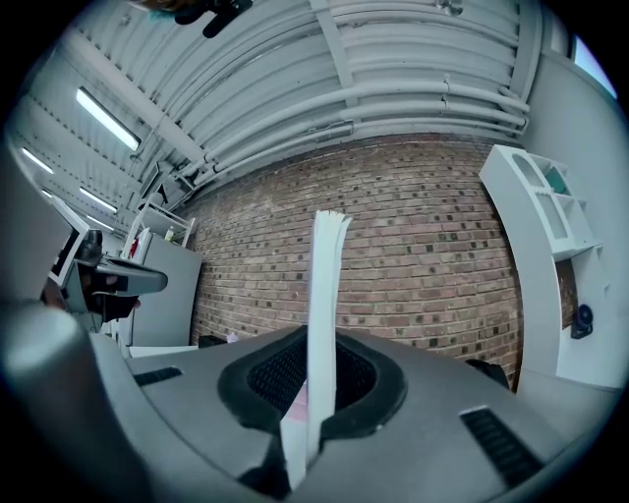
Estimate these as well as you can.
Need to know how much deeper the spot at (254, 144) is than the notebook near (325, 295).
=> 108.1 cm
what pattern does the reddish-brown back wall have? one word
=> brick
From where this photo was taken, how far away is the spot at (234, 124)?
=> 124.6 cm
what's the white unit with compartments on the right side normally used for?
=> It's normally used for storing or displaying things on its shelves.
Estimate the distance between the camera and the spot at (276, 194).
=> 119.6 cm
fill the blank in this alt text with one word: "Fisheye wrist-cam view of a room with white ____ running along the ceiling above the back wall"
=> pipes
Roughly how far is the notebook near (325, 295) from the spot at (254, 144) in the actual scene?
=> 163.0 cm
